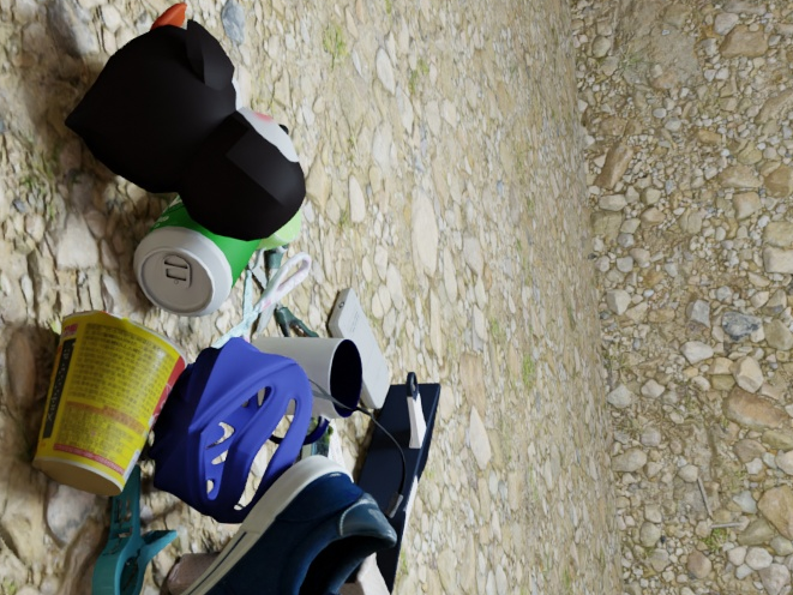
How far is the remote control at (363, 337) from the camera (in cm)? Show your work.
Edge pixels: (335, 298), (382, 405)
True size across the view ≈ 14.4 cm
Size in the image = √((382 − 335)² + (405 − 298)²) = 117 px
Focal length ≈ 1100 px
Depth = focal length × true size / size in the image = 1100 × 14.4 / 117 = 135.4 cm
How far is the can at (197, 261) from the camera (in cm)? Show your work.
Edge pixels: (140, 241), (232, 288)
True size across the view ≈ 9.2 cm
Size in the image = √((232 − 140)² + (288 − 241)²) = 103 px
Depth = focal length × true size / size in the image = 1100 × 9.2 / 103 = 98.3 cm
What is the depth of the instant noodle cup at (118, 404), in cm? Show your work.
Edge pixels: (131, 322), (78, 489)
True size across the view ≈ 12.9 cm
Size in the image = √((131 − 78)² + (489 − 322)²) = 175 px
Depth = focal length × true size / size in the image = 1100 × 12.9 / 175 = 81.1 cm
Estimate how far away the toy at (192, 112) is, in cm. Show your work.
Edge pixels: (115, 52), (275, 232)
True size across the view ≈ 19.3 cm
Size in the image = √((275 − 115)² + (232 − 52)²) = 241 px
Depth = focal length × true size / size in the image = 1100 × 19.3 / 241 = 88.1 cm
